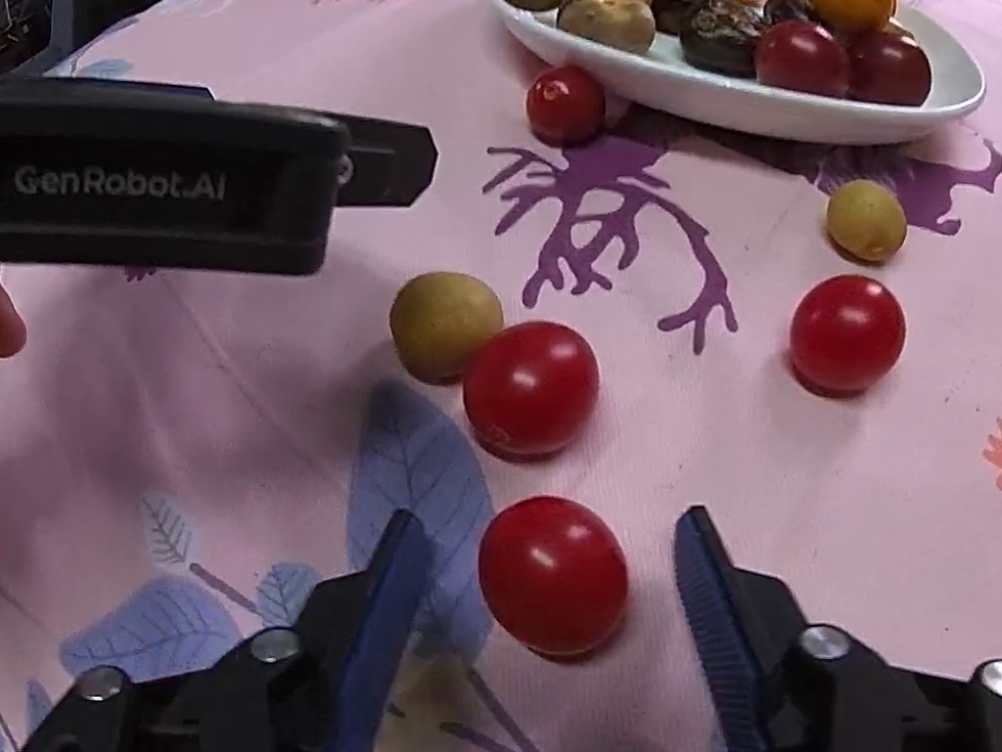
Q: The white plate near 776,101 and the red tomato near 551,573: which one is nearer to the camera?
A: The red tomato.
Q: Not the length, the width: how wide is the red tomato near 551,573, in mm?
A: 27 mm.
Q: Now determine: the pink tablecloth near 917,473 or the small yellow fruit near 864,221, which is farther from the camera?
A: The small yellow fruit.
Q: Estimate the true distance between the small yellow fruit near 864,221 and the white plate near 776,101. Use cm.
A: 4.9 cm.
